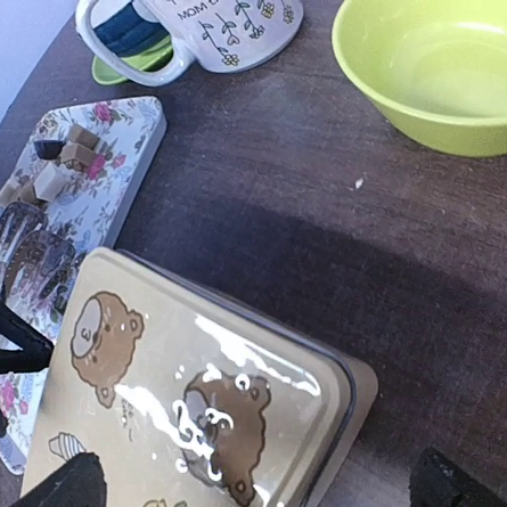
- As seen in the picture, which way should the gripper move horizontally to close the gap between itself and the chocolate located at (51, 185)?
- left
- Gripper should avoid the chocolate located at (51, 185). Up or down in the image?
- down
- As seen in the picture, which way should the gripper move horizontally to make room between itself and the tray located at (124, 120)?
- right
